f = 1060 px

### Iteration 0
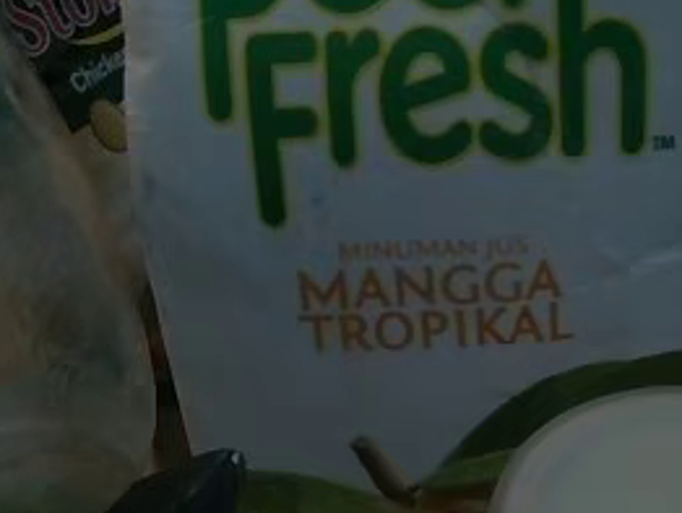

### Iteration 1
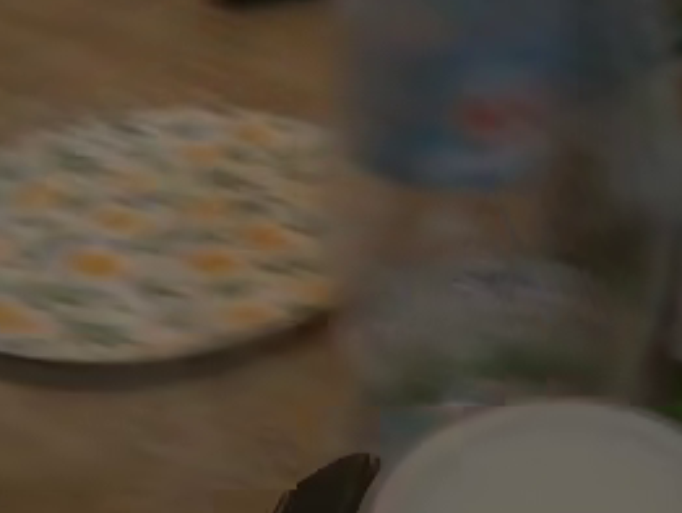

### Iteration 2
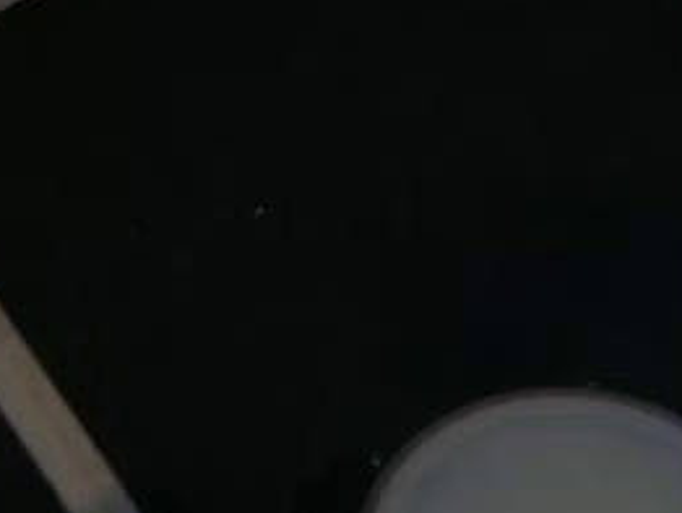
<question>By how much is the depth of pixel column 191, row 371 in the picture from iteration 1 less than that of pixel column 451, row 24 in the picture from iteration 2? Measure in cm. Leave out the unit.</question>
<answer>20.8</answer>
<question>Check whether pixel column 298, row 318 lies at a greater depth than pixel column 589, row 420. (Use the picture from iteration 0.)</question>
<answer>yes</answer>
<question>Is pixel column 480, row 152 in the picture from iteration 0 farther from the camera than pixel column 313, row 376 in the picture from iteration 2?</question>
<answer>no</answer>
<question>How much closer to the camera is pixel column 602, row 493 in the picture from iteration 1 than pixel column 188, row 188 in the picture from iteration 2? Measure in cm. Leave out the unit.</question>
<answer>49.8</answer>
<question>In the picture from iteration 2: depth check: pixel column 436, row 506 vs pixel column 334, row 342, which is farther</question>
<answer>pixel column 334, row 342</answer>
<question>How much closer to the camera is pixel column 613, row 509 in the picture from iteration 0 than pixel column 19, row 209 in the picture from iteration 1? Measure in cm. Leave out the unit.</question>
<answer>41.6</answer>
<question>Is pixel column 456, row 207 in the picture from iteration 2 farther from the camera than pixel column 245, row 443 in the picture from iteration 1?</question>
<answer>yes</answer>
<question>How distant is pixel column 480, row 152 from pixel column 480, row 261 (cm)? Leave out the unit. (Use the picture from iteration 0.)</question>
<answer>1.2</answer>
